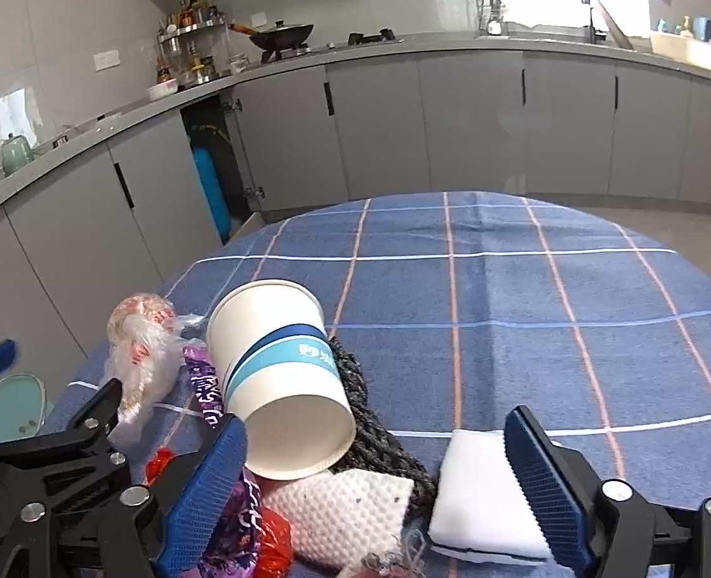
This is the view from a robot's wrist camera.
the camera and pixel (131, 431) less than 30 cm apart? Yes
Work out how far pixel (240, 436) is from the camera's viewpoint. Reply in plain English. Pixel (240, 436) appears at a camera distance of 10.4 cm.
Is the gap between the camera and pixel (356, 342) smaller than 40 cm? Yes
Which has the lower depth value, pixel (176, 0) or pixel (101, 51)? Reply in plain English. Of pixel (176, 0) and pixel (101, 51), the one in front from the camera's view is pixel (101, 51).
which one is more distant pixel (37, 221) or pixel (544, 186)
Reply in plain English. From the camera's viewpoint, the farther of pixel (37, 221) and pixel (544, 186) is pixel (544, 186).
